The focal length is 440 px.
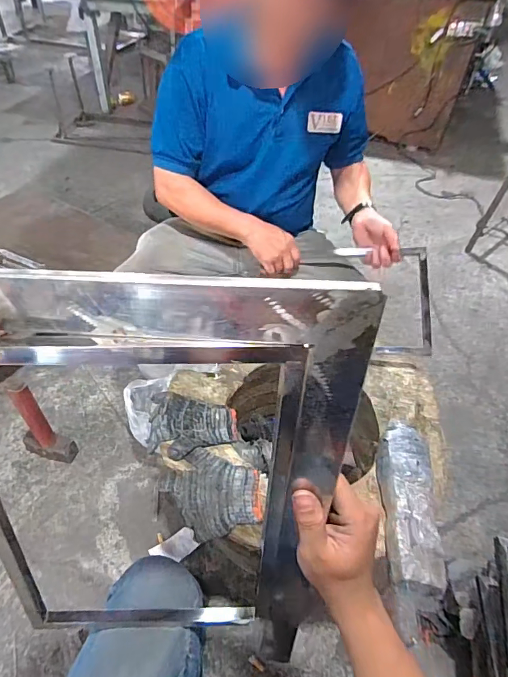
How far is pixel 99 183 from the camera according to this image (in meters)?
2.278

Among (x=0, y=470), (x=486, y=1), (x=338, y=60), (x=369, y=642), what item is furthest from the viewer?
(x=486, y=1)

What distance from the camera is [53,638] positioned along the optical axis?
0.838 metres

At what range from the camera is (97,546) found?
3.232 feet

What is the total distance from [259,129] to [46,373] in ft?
3.176

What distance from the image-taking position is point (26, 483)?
3.566 ft

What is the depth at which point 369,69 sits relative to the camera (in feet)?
8.407

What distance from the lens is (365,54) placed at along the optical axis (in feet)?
8.330

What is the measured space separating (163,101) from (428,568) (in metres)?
0.984

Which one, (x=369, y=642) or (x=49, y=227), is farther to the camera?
(x=49, y=227)

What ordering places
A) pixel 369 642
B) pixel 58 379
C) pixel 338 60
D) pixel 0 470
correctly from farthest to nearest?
1. pixel 58 379
2. pixel 0 470
3. pixel 338 60
4. pixel 369 642

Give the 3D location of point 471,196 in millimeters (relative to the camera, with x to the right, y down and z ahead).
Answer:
(1068, -688, 2358)

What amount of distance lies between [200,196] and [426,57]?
2005 mm

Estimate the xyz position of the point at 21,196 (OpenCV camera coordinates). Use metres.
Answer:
(-0.922, -0.553, 1.716)

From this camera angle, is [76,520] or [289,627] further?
[76,520]

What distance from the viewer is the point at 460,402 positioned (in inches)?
56.02

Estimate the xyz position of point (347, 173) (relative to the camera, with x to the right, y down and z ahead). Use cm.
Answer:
(22.0, -39.3, 113.2)

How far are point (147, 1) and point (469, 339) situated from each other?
5.184 feet

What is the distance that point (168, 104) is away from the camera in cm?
94.4

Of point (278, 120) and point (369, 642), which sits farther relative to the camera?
point (278, 120)

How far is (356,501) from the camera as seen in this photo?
1.183ft

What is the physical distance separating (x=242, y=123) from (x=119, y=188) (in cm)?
146.2

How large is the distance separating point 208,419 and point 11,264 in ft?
3.470
